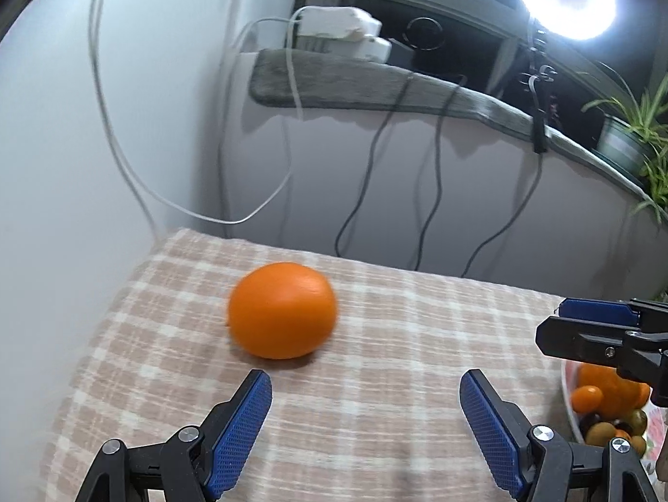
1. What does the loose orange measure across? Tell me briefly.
Looks like 7.3 centimetres.
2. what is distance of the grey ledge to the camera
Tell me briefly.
Roughly 31.8 centimetres.
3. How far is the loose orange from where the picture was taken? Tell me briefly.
Roughly 17.3 centimetres.
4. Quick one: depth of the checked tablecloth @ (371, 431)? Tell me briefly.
Approximately 17.9 centimetres.
